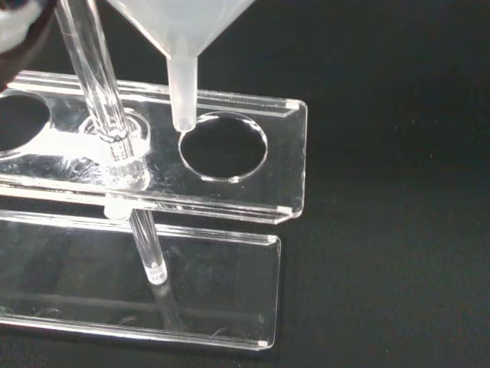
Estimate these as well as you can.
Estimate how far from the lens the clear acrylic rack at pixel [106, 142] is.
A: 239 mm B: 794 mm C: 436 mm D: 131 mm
A
